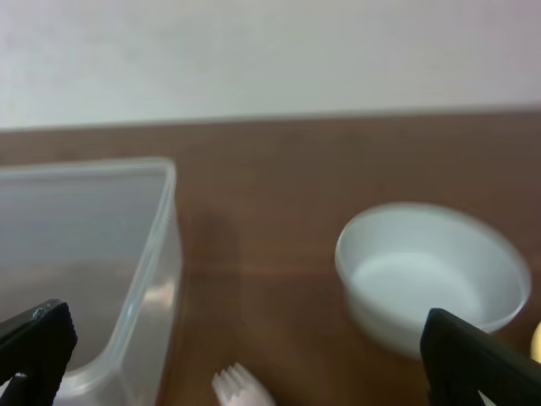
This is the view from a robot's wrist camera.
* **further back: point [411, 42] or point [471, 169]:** point [411, 42]
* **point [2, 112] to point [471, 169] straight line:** 27.7 inches
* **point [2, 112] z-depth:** 22.6 inches
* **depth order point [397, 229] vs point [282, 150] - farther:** point [282, 150]
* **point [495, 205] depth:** 15.1 inches
